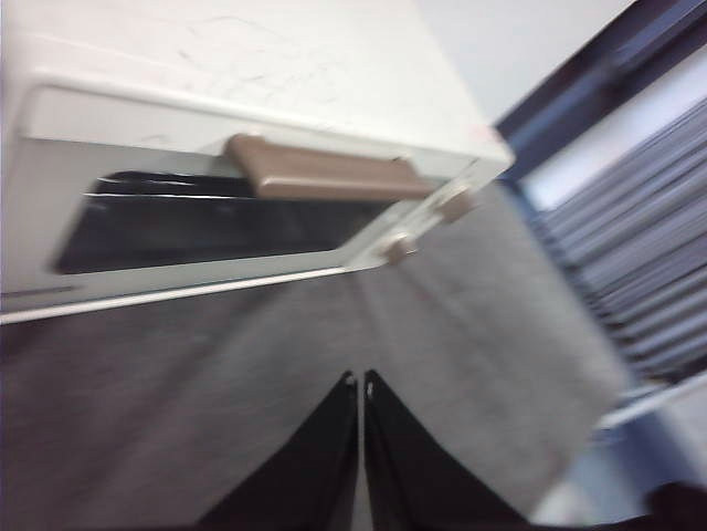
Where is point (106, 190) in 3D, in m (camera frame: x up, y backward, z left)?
(0.032, -0.215, 0.109)

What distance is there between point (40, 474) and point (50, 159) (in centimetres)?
18.1

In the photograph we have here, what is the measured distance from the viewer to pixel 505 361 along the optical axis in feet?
2.143

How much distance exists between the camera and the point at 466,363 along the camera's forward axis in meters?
0.591

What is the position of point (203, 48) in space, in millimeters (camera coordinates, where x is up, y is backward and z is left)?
(88, -204, 64)

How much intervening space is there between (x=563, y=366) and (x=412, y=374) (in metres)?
0.351

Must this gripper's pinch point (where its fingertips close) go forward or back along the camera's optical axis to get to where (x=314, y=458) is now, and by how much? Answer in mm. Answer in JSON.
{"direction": "back", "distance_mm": 42}

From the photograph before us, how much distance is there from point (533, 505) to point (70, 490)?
440mm

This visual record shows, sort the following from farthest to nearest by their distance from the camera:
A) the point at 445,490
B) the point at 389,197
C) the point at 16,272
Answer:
the point at 389,197, the point at 16,272, the point at 445,490

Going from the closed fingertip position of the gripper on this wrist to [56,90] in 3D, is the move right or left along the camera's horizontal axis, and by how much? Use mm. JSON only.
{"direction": "left", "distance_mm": 96}

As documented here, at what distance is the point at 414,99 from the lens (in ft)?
1.103

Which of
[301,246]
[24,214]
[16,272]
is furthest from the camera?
[301,246]

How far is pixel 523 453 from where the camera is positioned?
56.6 cm

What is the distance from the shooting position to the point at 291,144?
238 millimetres

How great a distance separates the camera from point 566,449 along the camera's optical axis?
63.2 centimetres

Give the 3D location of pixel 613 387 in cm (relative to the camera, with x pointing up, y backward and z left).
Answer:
(-20.0, -82.9, -41.4)

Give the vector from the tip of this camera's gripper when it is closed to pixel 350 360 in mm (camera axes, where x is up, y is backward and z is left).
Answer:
(-58, -343, 11)

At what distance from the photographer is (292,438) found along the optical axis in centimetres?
8.9

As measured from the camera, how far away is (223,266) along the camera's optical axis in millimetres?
354

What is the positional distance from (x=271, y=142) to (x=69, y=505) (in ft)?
0.723

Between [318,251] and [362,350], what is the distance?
0.393ft

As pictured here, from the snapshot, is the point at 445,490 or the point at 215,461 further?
the point at 215,461

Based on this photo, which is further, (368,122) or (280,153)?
(368,122)

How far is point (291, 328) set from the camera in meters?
0.440

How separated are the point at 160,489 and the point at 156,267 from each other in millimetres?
133

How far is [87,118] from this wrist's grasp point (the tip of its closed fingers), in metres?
0.133
